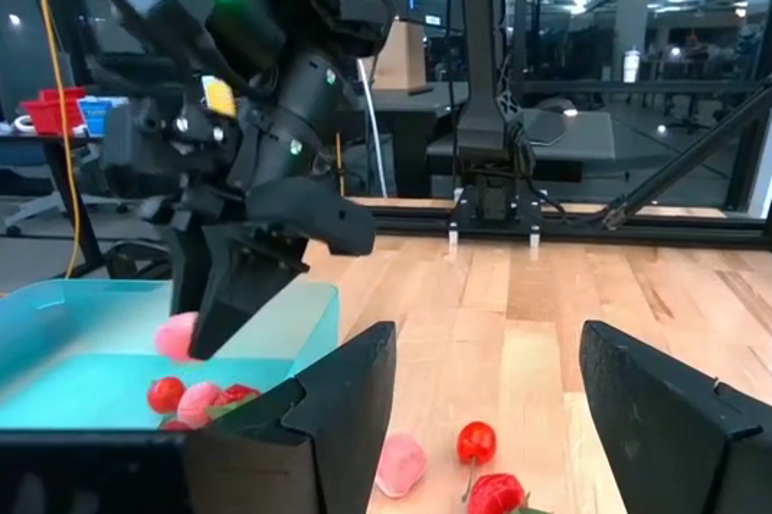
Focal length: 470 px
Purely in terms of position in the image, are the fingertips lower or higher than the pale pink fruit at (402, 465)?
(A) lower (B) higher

B

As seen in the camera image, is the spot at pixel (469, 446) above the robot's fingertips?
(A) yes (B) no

B

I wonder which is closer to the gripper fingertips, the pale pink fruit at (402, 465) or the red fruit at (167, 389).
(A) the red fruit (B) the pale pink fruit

B

